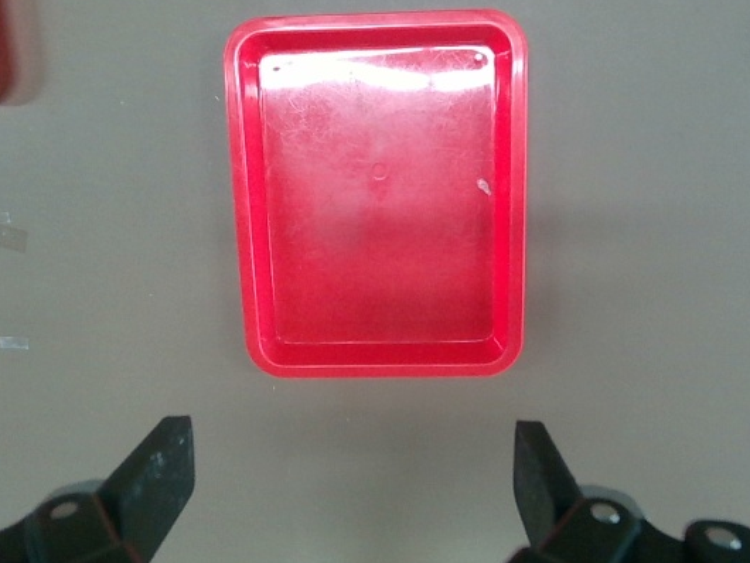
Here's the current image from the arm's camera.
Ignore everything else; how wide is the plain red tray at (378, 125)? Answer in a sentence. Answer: From the image, the width of the plain red tray at (378, 125) is estimated at 261 millimetres.
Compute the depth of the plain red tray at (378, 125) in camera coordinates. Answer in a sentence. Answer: The camera sees the plain red tray at (378, 125) at a depth of 510 millimetres.
